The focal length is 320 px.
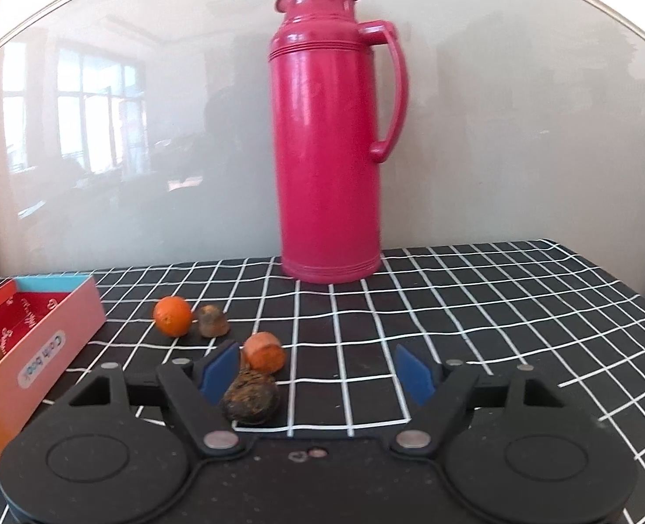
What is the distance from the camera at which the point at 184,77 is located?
0.407 meters

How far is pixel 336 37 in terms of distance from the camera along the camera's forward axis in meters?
0.295

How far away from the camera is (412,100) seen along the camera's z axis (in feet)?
1.417

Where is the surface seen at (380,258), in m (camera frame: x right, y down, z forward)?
(0.082, -0.005, 0.453)

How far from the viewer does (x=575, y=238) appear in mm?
515

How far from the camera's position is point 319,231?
1.235 feet

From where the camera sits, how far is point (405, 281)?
15.17 inches

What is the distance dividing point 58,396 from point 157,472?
26.7cm

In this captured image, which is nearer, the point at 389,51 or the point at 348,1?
the point at 348,1

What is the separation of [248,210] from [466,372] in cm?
44.6

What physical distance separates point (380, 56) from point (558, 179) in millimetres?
386

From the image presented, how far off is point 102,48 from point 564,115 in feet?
2.707

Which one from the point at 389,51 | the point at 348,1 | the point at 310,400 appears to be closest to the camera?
the point at 310,400

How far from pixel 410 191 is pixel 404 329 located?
262 mm

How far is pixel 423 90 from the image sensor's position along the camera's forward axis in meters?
0.426

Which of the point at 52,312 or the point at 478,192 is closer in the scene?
the point at 52,312

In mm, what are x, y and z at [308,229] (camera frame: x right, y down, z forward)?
(-17, -38, 380)

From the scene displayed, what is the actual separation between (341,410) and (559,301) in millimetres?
291

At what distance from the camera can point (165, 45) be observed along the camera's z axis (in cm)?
38.2

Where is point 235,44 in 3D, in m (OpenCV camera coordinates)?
(-0.128, -0.322, 0.393)

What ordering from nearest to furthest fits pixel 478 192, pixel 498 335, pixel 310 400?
pixel 310 400 → pixel 498 335 → pixel 478 192

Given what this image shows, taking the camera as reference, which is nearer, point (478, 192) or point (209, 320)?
point (209, 320)

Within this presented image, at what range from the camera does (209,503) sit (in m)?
0.038
